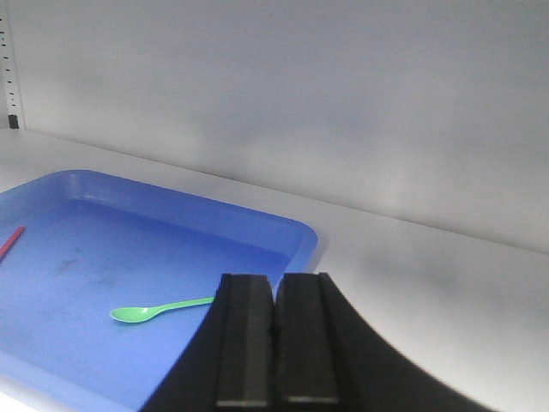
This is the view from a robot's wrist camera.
range delta the spot at x=437, y=290 minus the spot at x=482, y=391:
4.1 inches
range delta the spot at x=113, y=209 minus the spot at x=11, y=326:
6.8 inches
range delta the spot at x=123, y=52 minus the spot at x=92, y=225:
6.2 inches
distance camera to the spot at x=491, y=19:
17.0 inches
the spot at x=437, y=290 → the spot at x=491, y=19 length:
10.9 inches
